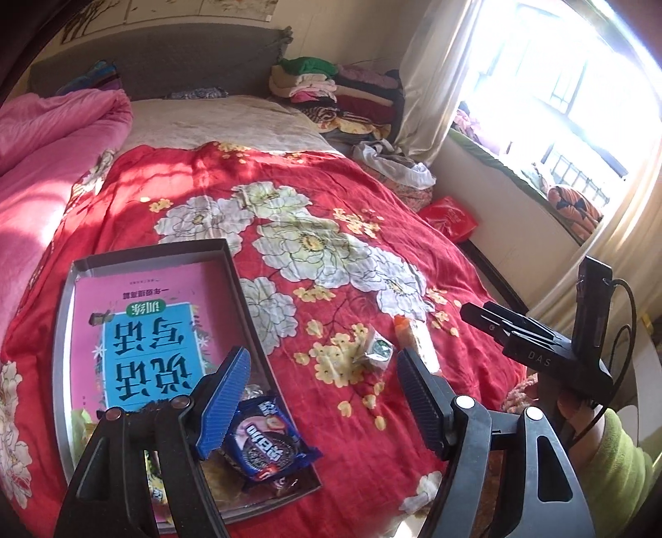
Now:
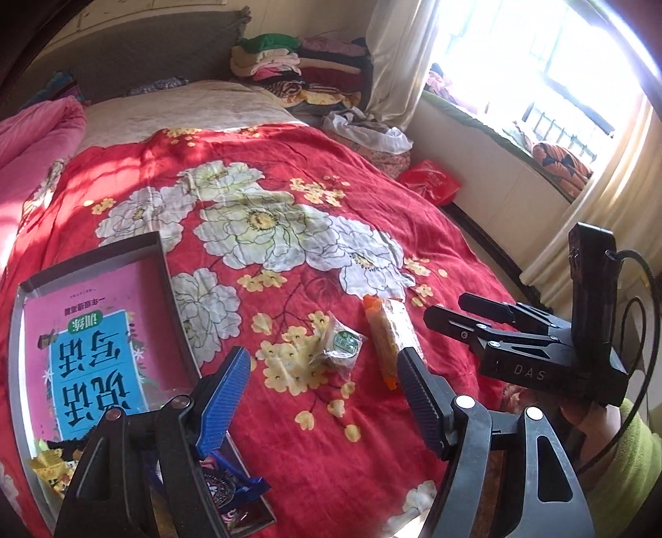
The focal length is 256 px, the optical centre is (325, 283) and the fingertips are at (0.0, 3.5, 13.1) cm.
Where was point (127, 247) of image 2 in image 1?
[192, 248]
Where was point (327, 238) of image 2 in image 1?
[367, 265]
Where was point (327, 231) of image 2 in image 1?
[367, 259]
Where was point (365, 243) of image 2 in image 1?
[396, 272]
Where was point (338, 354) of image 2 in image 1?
[376, 357]
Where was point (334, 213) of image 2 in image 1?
[372, 244]
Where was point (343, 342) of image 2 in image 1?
[379, 348]
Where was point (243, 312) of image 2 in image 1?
[299, 317]
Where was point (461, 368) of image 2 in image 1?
[468, 380]
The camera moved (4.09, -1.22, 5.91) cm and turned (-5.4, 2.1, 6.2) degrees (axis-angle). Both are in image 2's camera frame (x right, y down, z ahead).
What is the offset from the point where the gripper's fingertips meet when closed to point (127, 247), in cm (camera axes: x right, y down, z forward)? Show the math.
Match in image 1: (192, 248)
Lens distortion: too large to triangulate
Depth: about 22.6 cm
Right of the camera: about -22.7 cm
Down from the camera: about -4.2 cm
Offset = (right, down, depth) - fingertips = (-22.7, -4.2, 22.6) - (0.0, 3.5, 13.1) = (-22.7, -7.7, 9.5) cm
Between the fingers? no
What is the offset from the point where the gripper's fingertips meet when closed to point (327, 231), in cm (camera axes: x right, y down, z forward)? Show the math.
Match in image 1: (367, 259)
Lens distortion: small
Corrected for the turn = (367, 259) rotated by (5.4, -2.1, -6.2) degrees = (354, 231)
Parallax in x = 354 - 327 = 27 px
Pixels from centre = 354 - 325 = 29 px
Depth = (focal length * move right - pixels from centre * move ahead) / parallax = (256 * 4.09 - 29 * 5.91) / 27 = (1047.04 - 171.39) / 27 = 875.65 / 27 = 32.4 cm
Right of the camera = (x - centre x) * depth / focal length = (327 - 325) * 32.4 / 256 = 0.3 cm
Down from the camera = (y - centre y) * depth / focal length = (231 - 283) * 32.4 / 256 = -6.6 cm
Offset = (right, down, depth) - fingertips = (0.3, -6.6, 32.4) - (0.0, 3.5, 13.1) = (0.3, -10.1, 19.3) cm
Between the fingers? no
